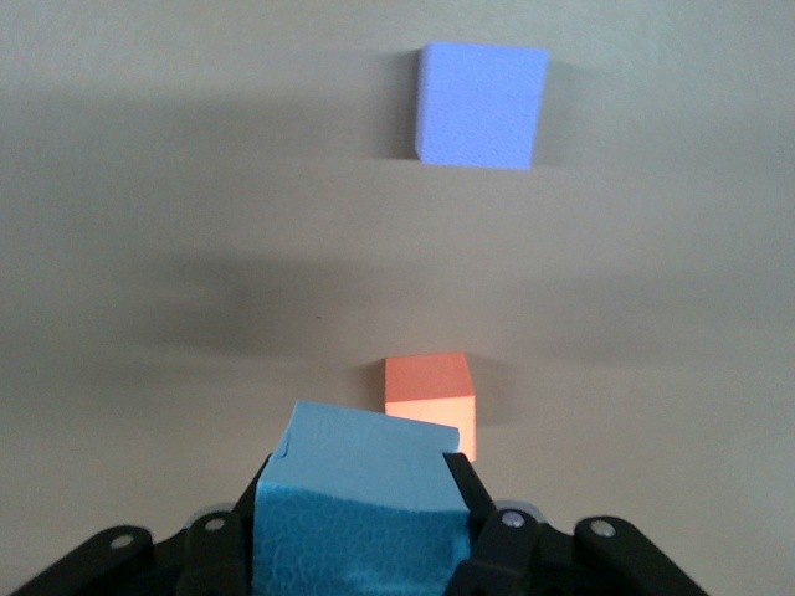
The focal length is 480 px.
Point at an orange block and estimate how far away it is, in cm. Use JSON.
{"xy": [429, 388], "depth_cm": 34.3}
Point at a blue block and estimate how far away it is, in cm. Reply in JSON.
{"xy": [478, 104], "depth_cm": 24.5}
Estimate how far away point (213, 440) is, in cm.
40.6
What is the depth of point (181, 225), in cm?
32.6
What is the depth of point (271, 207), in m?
0.32
